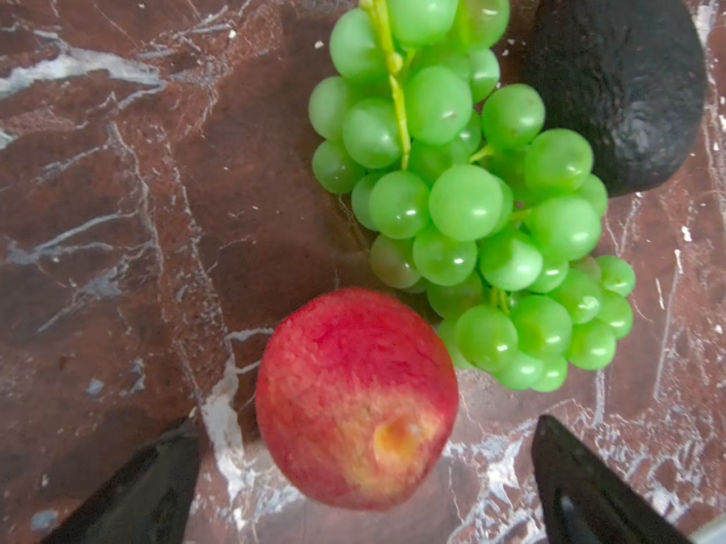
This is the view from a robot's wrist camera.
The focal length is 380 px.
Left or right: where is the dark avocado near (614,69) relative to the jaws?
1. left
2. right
2.
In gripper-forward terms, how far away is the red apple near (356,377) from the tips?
6 mm
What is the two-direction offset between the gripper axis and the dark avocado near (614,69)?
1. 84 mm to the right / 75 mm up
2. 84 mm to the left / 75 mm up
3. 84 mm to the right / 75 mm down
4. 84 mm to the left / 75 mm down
1.
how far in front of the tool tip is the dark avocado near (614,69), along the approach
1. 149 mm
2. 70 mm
2.
